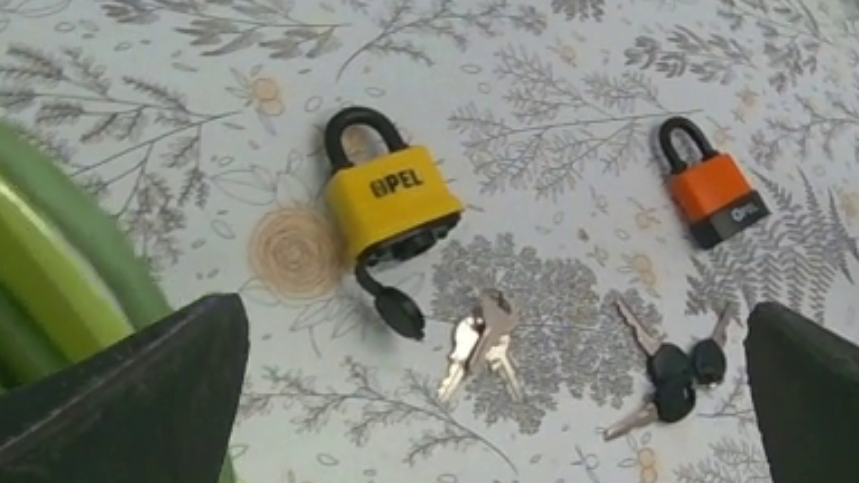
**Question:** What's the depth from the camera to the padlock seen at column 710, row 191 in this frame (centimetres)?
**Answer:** It's about 45.9 cm away.

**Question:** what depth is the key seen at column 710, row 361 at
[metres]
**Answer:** I'd say 0.441 m.

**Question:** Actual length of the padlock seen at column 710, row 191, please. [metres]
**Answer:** 0.073 m or so.

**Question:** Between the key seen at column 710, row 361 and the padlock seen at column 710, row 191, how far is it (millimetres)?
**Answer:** Approximately 88 mm.

